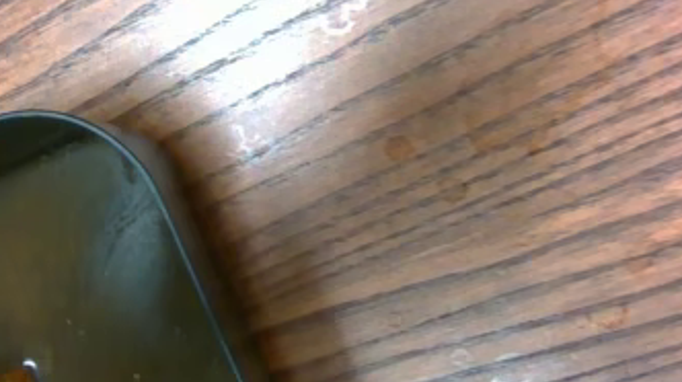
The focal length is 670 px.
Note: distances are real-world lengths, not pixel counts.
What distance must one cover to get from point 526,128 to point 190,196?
0.08 m

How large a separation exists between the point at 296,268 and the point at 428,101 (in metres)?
0.05

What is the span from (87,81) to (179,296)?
5.8 cm

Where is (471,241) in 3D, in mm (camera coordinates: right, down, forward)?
(31, 12, 165)

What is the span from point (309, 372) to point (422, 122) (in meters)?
0.07

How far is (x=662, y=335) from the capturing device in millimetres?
170

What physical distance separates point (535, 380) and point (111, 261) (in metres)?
0.11

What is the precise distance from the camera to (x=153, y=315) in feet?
0.54

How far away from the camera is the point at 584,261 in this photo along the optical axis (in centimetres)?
16.6

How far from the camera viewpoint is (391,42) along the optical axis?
0.16m

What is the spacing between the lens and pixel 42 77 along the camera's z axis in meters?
0.16

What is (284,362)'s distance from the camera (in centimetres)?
17.2

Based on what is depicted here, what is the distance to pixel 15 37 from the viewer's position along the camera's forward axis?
15.6 centimetres

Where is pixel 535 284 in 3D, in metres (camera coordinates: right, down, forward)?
(0.046, 0.023, 0.167)

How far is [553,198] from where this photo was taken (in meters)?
0.16

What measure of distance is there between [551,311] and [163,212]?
3.83 inches

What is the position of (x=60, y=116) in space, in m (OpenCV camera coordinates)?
(-0.060, -0.016, 0.138)

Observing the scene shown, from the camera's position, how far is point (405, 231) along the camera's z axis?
165 mm
